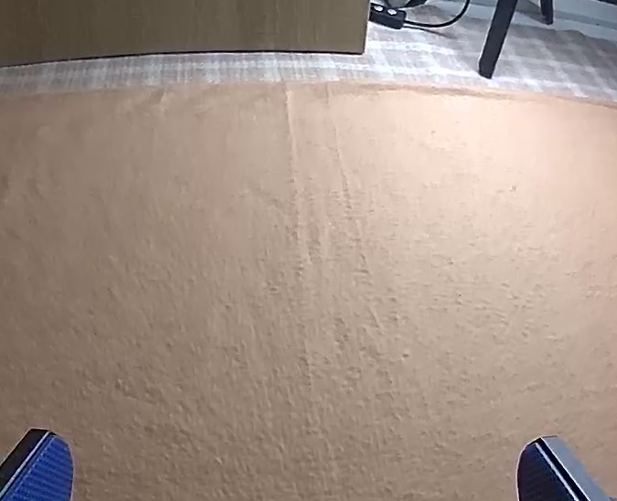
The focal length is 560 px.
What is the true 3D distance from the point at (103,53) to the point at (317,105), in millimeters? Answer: 197
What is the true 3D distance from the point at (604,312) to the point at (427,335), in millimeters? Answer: 125
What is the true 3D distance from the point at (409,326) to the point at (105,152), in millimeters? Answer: 236
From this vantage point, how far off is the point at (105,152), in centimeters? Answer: 37.0
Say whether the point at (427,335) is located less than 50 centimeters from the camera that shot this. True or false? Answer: True
